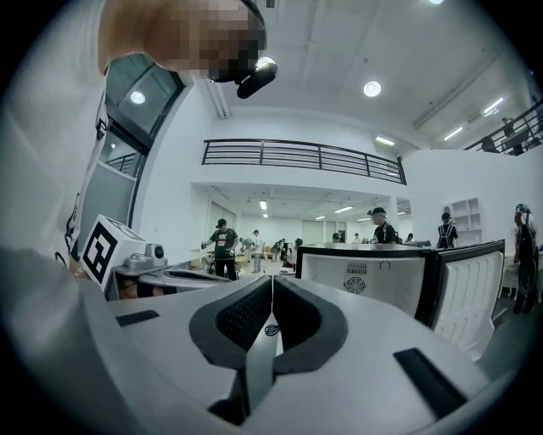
Q1. How much farther from the camera is the point at (360, 217) than the point at (298, 179) (m)? Roughly is fine. Reply in plain English.
A1. Along the depth axis, the point at (360, 217) lies beyond the point at (298, 179) by 2.0 m.

Q2. From the camera, how far is the point at (253, 224) (m)? Roughly is fine. Reply in plain English.
A2. The point at (253, 224) has a depth from the camera of 5.2 m.

Q3. What's the z-distance of the point at (192, 261) from the camera (m)? Roughly is fine. Reply in plain English.
A3. The distance from the camera to the point at (192, 261) is 2.3 m.

Q4. What's the distance to the point at (288, 198) from the camera position (m)? Roughly is fine. Reply in plain English.
A4. The depth of the point at (288, 198) is 4.1 m.

Q5. From where this photo was taken, how far away is the point at (351, 148) (m)? Roughly is fine. Reply in plain English.
A5. The distance between the lens and the point at (351, 148) is 3.1 m.

Q6. What is the distance between the camera and the point at (310, 123) (m)? Roughly is fine. Reply in plain English.
A6. The camera is separated from the point at (310, 123) by 3.2 m.

